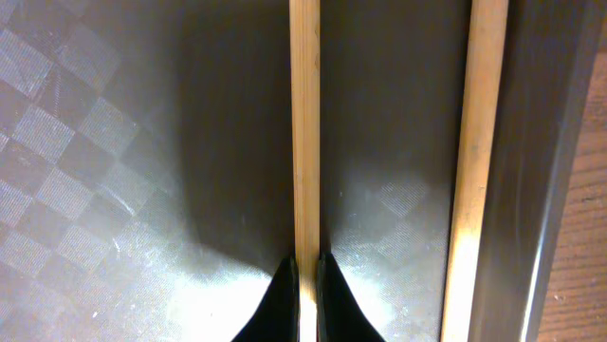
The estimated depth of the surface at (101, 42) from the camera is 0.077 m.
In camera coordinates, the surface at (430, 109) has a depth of 0.085 m.
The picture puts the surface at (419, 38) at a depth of 0.080 m.
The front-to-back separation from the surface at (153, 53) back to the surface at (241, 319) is 0.026 m.
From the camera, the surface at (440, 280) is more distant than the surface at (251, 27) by 0.025 m.
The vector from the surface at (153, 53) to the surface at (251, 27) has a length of 0.026 m.
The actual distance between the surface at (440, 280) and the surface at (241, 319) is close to 0.068 m.
